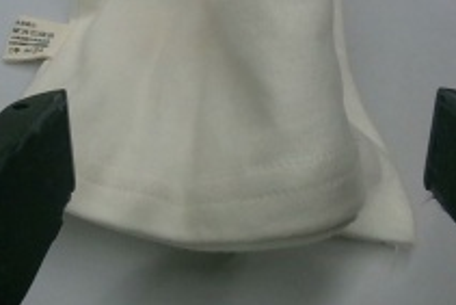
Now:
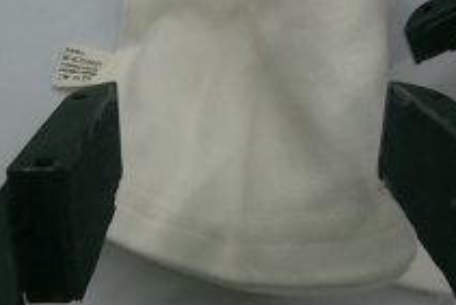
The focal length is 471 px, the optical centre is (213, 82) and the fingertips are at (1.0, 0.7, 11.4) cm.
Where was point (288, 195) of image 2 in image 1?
[235, 152]
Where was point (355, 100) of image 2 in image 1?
[296, 51]
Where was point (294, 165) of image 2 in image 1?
[241, 121]
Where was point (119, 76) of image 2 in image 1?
[72, 46]
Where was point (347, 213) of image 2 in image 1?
[291, 164]
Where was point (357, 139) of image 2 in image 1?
[299, 90]
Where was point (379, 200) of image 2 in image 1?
[323, 150]
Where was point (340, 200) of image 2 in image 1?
[284, 152]
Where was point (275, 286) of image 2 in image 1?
[225, 243]
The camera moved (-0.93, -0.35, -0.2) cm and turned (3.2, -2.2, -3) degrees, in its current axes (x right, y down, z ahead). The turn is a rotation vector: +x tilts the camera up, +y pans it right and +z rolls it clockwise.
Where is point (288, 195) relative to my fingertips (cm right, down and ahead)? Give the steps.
Same point in image 1: (235, 152)
Lens distortion: small
With the camera's turn undone = (235, 152) rotated by (-3.2, 2.2, 3) degrees = (249, 181)
Parallax in x = 249 - 288 = -39 px
Pixels from centre = 249 - 213 = 36 px
Depth = (focal length * move right - pixels from centre * move ahead) / parallax = (471 * (-0.93) - 36 * (-0.2)) / (-39) = (-438.03 - (-7.2)) / (-39) = -430.83 / (-39) = 11.0 cm
Right of the camera = (x - centre x) * depth / focal length = (288 - 213) * 11.0 / 471 = 1.8 cm
Down from the camera = (y - centre y) * depth / focal length = (195 - 82) * 11.0 / 471 = 2.6 cm
Offset = (right, down, depth) - fingertips = (1.8, 2.6, 11.0) - (1.0, 0.7, 11.4) = (0.8, 1.9, -0.4) cm
Between the fingers? maybe
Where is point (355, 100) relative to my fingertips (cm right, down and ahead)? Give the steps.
Same point in image 1: (296, 51)
Lens distortion: small
With the camera's turn undone = (296, 51) rotated by (-3.2, 2.2, 3) degrees = (315, 82)
Parallax in x = 315 - 355 = -40 px
Pixels from centre = 315 - 213 = 102 px
Depth = (focal length * move right - pixels from centre * move ahead) / parallax = (471 * (-0.93) - 102 * (-0.2)) / (-40) = (-438.03 - (-20.4)) / (-40) = -417.63 / (-40) = 10.4 cm
Right of the camera = (x - centre x) * depth / focal length = (355 - 213) * 10.4 / 471 = 3.1 cm
Down from the camera = (y - centre y) * depth / focal length = (100 - 82) * 10.4 / 471 = 0.4 cm
Offset = (right, down, depth) - fingertips = (3.1, 0.4, 10.4) - (1.0, 0.7, 11.4) = (2.1, -0.3, -1.0) cm
Between the fingers? maybe
